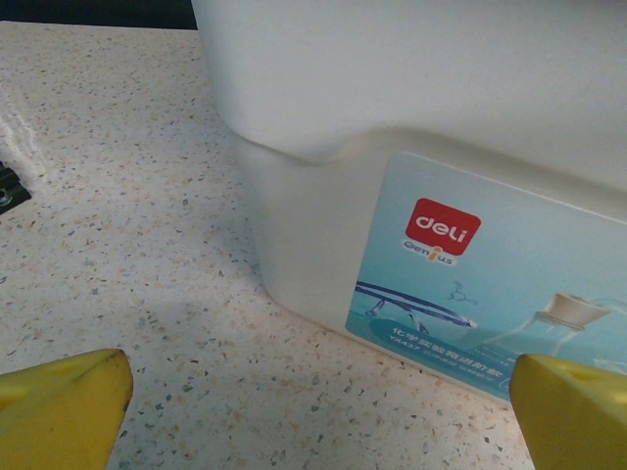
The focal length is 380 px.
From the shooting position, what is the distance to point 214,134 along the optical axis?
0.884 feet

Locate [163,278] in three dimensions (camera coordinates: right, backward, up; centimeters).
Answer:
(-7.5, -19.0, -2.2)

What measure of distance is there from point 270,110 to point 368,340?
0.109 metres

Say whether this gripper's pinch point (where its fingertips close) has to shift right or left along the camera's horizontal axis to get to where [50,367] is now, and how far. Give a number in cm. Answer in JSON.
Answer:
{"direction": "left", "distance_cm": 5.7}

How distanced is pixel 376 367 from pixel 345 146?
115mm

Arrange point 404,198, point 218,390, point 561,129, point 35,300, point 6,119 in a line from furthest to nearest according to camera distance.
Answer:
point 6,119 → point 35,300 → point 218,390 → point 404,198 → point 561,129

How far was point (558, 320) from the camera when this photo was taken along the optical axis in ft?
0.329

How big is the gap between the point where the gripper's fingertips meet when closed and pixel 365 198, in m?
0.046

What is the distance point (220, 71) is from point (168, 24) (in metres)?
0.384

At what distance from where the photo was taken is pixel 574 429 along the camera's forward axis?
0.071m

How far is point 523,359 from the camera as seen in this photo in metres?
0.088

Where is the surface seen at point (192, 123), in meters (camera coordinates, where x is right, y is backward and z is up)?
(-0.088, -0.276, 0.080)

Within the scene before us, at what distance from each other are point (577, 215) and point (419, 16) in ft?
0.159

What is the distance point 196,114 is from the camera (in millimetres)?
284

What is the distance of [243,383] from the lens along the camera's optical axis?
0.524ft

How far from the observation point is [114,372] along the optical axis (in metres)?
0.087

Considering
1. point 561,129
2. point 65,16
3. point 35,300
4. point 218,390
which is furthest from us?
point 65,16

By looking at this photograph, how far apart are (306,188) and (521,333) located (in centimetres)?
7.6

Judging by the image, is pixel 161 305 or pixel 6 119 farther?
pixel 6 119

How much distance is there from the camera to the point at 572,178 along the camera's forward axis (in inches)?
2.67

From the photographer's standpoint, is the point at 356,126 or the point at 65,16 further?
the point at 65,16

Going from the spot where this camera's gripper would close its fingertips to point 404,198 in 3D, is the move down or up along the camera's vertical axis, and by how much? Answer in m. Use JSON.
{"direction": "up", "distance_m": 0.043}

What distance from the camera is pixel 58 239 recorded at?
0.659ft

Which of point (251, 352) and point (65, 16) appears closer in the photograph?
point (251, 352)

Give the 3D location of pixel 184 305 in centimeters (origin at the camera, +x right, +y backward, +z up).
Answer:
(-6.1, -18.1, -3.4)

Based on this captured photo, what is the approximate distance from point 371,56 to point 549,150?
1.38 inches

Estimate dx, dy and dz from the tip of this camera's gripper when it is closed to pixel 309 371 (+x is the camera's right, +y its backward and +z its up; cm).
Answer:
(-0.3, -7.2, -2.5)
